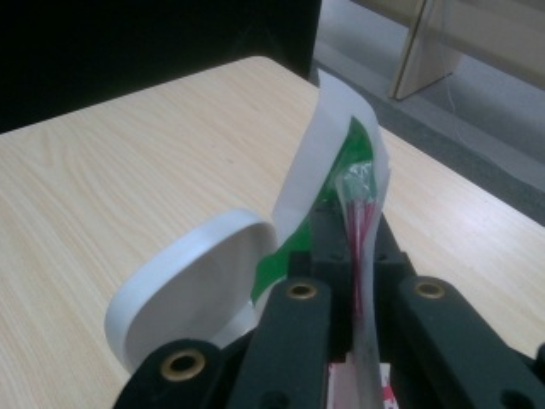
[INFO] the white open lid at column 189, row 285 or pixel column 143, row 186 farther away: Pixel column 143, row 186
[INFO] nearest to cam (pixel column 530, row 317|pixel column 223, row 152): Pixel column 530, row 317
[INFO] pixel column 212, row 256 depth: 5.2 inches
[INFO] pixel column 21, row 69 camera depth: 34.2 inches
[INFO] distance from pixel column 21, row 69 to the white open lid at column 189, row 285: 37.7 inches
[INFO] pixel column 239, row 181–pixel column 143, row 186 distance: 3.8 inches
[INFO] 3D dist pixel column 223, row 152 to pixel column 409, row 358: 15.6 inches
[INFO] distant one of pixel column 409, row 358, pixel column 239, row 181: Pixel column 239, row 181
